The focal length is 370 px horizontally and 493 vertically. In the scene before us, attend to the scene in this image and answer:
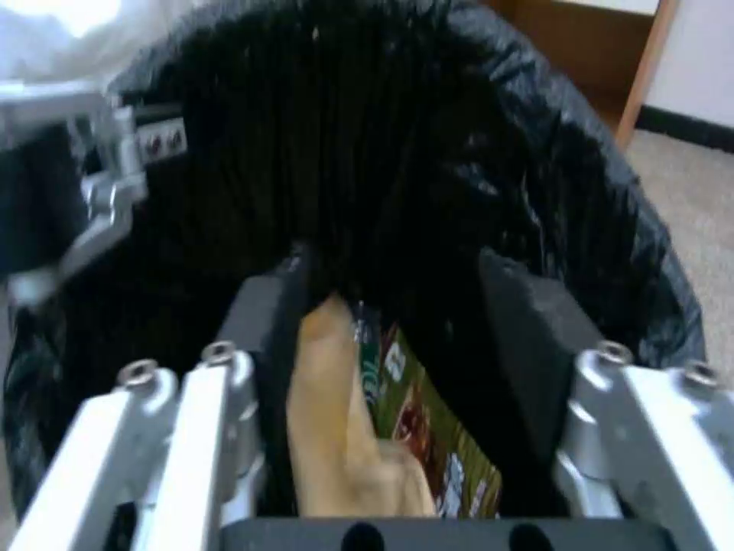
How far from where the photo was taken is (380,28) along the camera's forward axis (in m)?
0.226

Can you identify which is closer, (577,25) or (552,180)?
(552,180)

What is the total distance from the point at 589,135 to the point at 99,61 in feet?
1.436

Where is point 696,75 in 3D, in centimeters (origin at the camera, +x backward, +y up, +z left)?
(-91.1, 37.3, -80.6)

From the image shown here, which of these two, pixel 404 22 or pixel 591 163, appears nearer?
pixel 591 163

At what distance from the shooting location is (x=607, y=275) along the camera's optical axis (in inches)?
7.27

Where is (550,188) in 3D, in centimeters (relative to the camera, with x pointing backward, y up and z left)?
(-20.4, 3.7, -10.0)

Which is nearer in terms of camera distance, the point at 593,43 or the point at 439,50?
the point at 439,50

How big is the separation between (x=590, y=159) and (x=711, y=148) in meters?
1.087

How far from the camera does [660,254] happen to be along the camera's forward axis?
16.4cm

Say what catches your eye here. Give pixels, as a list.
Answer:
- wrapper (427,429)

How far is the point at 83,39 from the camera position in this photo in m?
0.352

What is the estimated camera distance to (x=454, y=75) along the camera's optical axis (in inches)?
8.84

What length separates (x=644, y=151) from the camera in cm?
94.7

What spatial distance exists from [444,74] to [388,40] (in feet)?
0.126

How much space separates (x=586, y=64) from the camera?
101.4 centimetres

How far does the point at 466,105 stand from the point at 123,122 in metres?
0.180

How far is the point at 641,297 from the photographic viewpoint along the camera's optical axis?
0.172 metres
